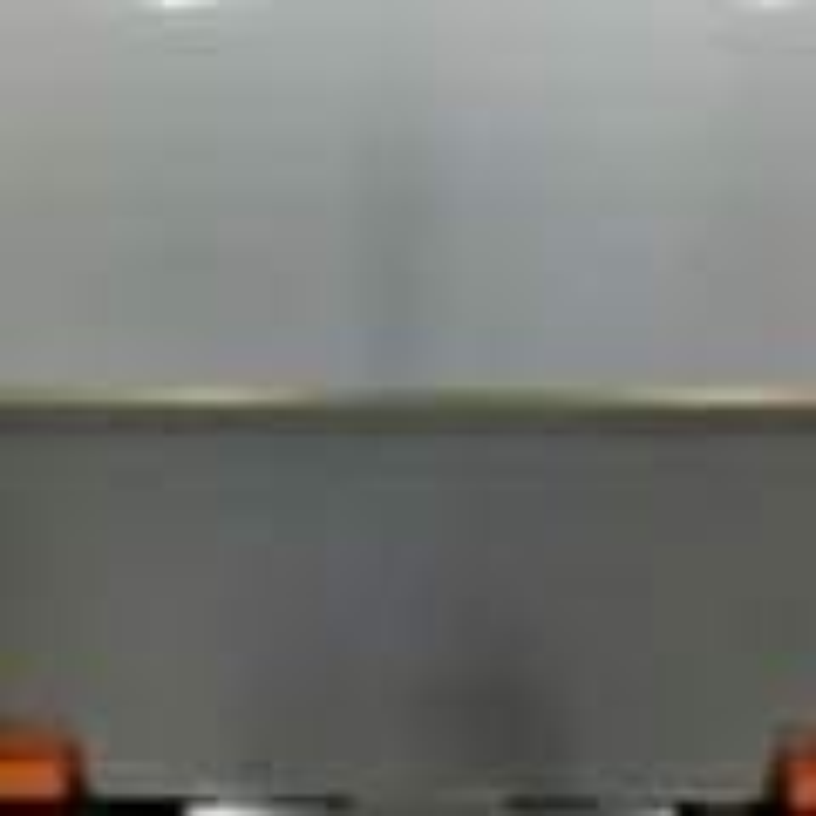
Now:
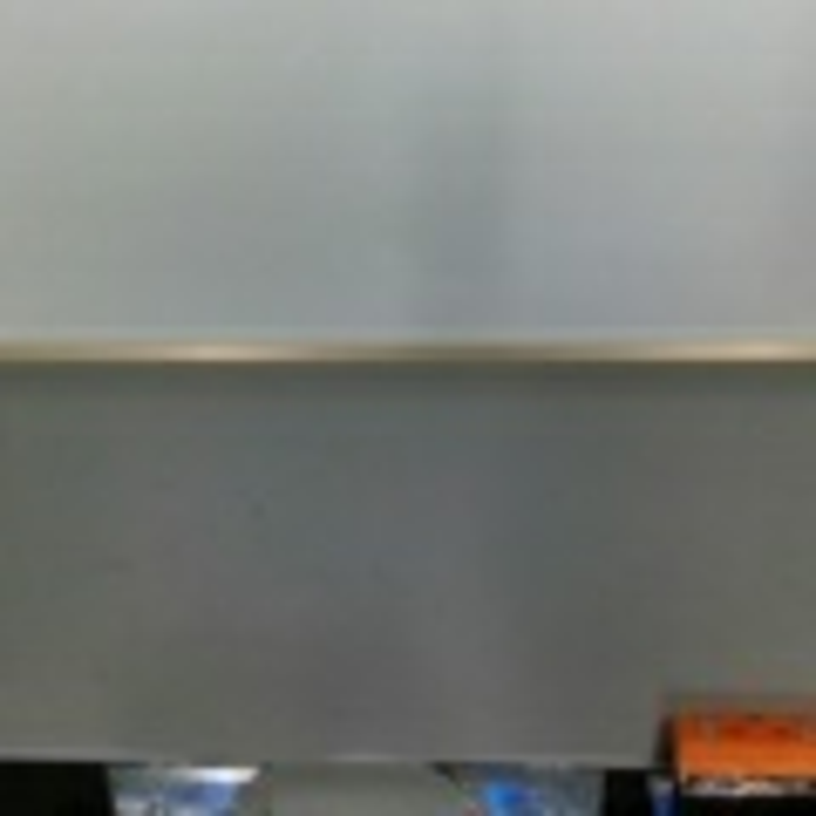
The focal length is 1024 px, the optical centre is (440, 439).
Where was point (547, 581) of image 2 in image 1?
[667, 614]
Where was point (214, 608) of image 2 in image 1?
[333, 641]
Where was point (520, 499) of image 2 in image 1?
[645, 533]
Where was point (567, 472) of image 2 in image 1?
[694, 506]
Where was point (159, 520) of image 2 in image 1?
[286, 552]
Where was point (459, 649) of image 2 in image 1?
[575, 682]
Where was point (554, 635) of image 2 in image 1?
[671, 669]
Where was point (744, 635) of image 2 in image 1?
out of view
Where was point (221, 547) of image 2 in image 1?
[345, 579]
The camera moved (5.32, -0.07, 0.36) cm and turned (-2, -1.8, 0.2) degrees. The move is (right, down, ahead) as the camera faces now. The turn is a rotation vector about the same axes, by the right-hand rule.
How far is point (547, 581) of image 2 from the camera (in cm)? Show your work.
Match in image 1: (667, 614)
Lens distortion: small
Without the rotation = (667, 614) rotated by (2, 1.8, -0.2) degrees = (700, 578)
Disparity in x = 700 - 547 = 153 px
Pixels from centre = 700 - 440 = 260 px
Depth = (focal length * move right - pixels from centre * move ahead) / disparity = (1024 * 5.32 - 260 * 0.36) / 153 = (5447.68 - 93.6) / 153 = 5354.08 / 153 = 35.0 cm
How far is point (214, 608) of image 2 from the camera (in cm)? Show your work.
Match in image 1: (333, 641)
Lens distortion: small
Without the rotation = (333, 641) rotated by (2, 1.8, -0.2) degrees = (367, 604)
Disparity in x = 367 - 214 = 153 px
Pixels from centre = 367 - 440 = -73 px
Depth = (focal length * move right - pixels from centre * move ahead) / disparity = (1024 * 5.32 - (-73) * 0.36) / 153 = (5447.68 - (-26.28)) / 153 = 5473.96 / 153 = 35.8 cm
